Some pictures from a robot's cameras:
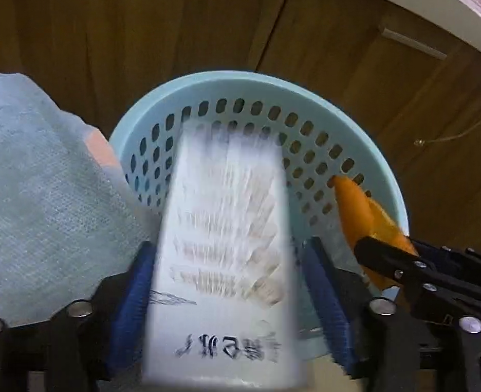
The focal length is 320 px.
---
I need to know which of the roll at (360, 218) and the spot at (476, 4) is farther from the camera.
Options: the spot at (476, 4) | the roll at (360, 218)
the spot at (476, 4)
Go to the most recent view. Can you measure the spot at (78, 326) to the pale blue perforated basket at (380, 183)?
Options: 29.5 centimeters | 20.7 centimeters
29.5 centimeters
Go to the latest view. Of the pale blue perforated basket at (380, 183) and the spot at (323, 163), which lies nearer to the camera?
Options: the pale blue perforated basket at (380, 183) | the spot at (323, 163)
the pale blue perforated basket at (380, 183)
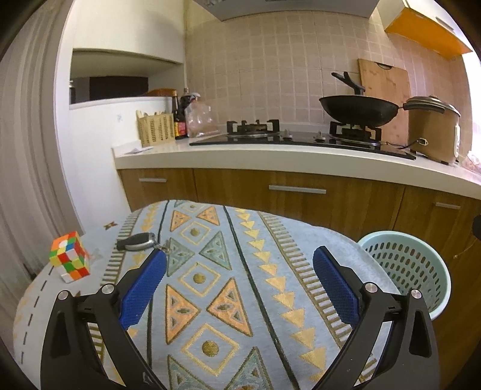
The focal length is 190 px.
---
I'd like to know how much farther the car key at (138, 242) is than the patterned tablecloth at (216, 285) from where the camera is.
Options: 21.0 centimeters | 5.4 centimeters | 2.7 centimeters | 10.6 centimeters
5.4 centimeters
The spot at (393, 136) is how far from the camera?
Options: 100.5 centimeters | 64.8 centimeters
64.8 centimeters
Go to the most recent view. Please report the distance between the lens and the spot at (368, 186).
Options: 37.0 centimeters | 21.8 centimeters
37.0 centimeters
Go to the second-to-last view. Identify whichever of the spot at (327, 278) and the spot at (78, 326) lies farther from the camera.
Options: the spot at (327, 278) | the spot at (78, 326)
the spot at (327, 278)
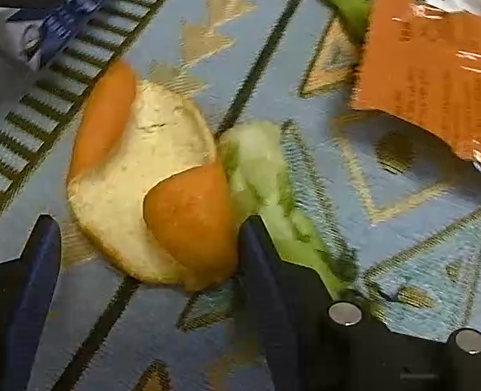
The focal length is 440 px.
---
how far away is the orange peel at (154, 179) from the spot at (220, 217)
2.5 centimeters
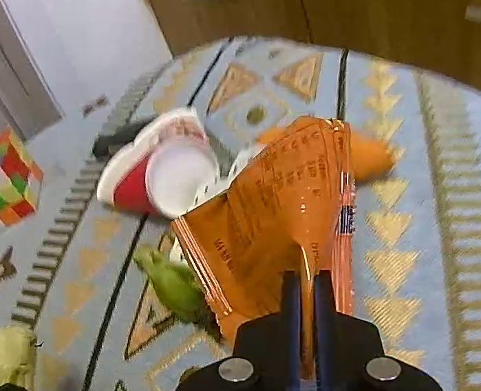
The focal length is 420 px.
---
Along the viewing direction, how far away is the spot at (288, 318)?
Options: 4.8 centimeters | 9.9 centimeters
9.9 centimeters
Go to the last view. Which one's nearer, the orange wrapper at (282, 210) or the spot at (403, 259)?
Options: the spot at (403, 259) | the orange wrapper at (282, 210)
the orange wrapper at (282, 210)
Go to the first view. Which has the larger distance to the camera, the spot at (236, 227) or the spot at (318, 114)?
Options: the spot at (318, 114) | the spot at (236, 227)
the spot at (318, 114)
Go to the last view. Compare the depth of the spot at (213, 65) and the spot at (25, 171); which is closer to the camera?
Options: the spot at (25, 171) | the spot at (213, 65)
the spot at (25, 171)
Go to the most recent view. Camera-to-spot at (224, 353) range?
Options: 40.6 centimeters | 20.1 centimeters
20.1 centimeters
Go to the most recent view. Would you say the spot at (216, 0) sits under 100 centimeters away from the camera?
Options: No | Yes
Yes
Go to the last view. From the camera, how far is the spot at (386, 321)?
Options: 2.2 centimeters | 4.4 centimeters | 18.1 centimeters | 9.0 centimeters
18.1 centimeters
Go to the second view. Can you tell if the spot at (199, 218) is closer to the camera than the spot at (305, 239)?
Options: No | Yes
No
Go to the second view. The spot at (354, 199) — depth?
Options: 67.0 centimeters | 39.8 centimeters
39.8 centimeters
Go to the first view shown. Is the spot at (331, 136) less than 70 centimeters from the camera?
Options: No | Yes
Yes
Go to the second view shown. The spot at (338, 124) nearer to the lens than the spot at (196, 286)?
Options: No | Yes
No
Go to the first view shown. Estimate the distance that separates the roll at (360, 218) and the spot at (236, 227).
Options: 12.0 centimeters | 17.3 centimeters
12.0 centimeters
